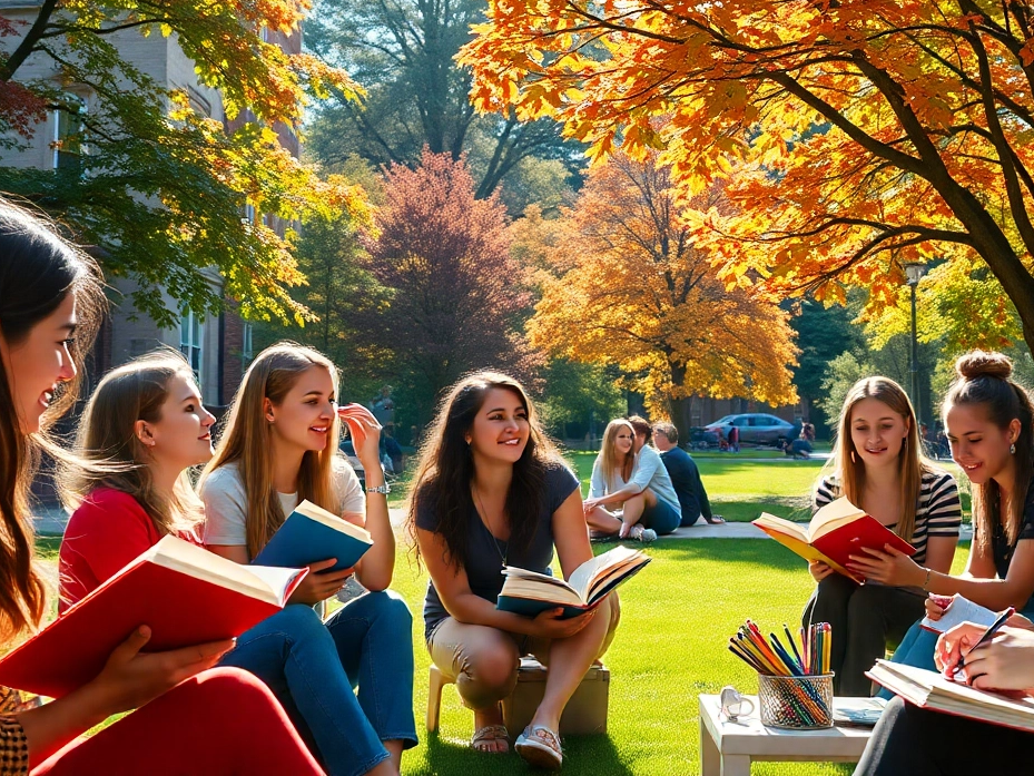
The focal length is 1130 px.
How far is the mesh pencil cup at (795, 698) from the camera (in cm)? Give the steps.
Edge pixels: (758, 701), (832, 701)
Real size ≈ 21.0 cm
Size in pixels = 832 − 758 = 74 px
Distance from the camera = focal length × real size / size in pixels = 1130 × 21.0 / 74 = 320.7 cm
